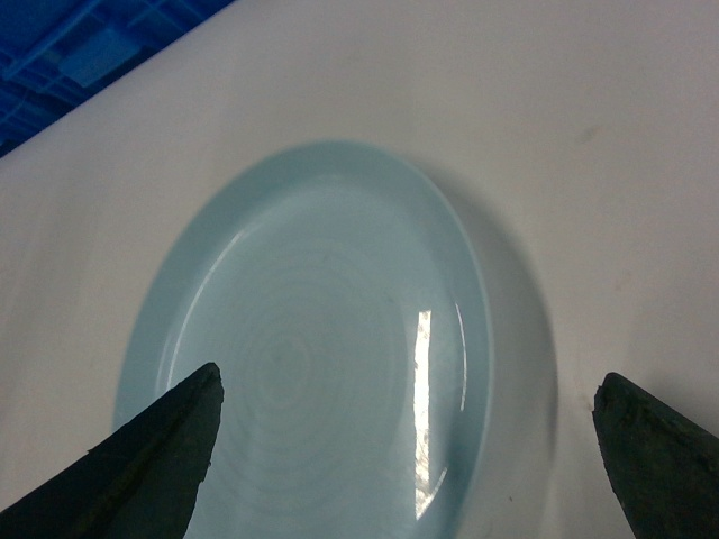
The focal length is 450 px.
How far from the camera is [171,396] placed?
0.08 meters

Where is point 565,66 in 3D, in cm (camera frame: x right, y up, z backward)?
(6.9, 7.4, -15.5)

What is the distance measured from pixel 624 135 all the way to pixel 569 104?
22 millimetres

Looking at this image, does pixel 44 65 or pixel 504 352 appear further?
pixel 44 65

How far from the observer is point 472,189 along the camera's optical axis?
15.8 cm

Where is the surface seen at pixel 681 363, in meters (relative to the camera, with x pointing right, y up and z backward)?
(0.078, -0.021, -0.111)

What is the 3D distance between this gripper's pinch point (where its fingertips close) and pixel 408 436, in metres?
0.05

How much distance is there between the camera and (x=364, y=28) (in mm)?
224

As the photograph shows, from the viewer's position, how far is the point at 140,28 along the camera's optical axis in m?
0.37

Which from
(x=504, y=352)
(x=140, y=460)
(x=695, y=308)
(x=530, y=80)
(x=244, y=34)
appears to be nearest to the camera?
(x=140, y=460)

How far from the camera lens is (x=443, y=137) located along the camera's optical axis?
6.82 inches

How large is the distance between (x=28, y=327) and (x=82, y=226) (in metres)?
0.09

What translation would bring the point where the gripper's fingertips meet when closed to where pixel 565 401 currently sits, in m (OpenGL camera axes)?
(0.045, -0.011, -0.020)

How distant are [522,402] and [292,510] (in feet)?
0.30

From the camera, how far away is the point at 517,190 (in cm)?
14.9

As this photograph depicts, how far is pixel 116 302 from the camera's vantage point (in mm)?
282

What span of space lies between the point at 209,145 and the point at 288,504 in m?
0.21

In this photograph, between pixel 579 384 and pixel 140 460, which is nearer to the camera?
pixel 140 460

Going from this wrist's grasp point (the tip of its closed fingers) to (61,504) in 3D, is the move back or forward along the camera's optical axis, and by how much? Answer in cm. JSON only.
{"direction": "back", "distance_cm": 4.0}

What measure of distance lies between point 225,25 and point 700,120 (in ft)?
1.00

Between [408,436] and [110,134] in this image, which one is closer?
[408,436]

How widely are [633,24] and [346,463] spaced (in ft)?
0.57

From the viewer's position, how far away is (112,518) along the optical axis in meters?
0.06

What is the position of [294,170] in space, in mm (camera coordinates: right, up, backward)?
(-32, 48, -199)

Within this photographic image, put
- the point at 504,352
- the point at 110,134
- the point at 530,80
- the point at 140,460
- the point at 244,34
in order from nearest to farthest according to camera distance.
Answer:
the point at 140,460
the point at 504,352
the point at 530,80
the point at 244,34
the point at 110,134

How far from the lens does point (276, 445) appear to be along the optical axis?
0.560 ft

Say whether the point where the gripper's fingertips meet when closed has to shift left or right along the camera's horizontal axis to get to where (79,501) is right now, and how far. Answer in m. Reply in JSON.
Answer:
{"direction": "left", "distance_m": 0.049}
